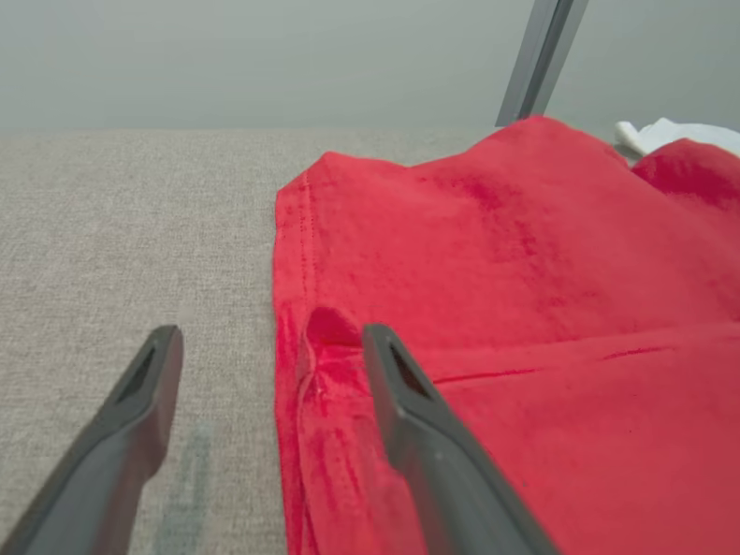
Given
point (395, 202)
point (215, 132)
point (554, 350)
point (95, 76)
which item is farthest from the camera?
point (95, 76)

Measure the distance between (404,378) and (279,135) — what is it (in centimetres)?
25.0

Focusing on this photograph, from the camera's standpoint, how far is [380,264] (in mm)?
183

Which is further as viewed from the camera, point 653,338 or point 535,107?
point 535,107

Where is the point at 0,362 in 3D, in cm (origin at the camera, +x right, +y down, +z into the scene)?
(-12.2, 2.8, 13.1)

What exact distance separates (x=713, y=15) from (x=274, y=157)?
62.3cm

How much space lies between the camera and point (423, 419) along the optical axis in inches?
3.11

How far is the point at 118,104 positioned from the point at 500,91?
476 mm

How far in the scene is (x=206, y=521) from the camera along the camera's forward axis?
107 millimetres

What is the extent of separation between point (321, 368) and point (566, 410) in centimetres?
7.0

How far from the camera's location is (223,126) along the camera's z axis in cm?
57.0

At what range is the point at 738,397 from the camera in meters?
0.150

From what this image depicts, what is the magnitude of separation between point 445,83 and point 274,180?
0.430 metres

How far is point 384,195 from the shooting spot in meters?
0.207

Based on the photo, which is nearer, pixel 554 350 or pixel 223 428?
pixel 223 428

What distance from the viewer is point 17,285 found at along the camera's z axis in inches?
6.27

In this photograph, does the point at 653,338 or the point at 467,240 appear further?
the point at 467,240

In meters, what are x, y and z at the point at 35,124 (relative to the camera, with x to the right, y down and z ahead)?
(-0.414, -0.194, 0.515)

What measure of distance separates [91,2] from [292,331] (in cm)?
51.3

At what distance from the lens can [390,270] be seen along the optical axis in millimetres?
181

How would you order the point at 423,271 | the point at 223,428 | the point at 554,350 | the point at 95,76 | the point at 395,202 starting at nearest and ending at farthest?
the point at 223,428 → the point at 554,350 → the point at 423,271 → the point at 395,202 → the point at 95,76

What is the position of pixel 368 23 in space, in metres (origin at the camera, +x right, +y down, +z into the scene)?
(-0.003, -0.285, 0.538)

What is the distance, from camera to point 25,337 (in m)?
0.140
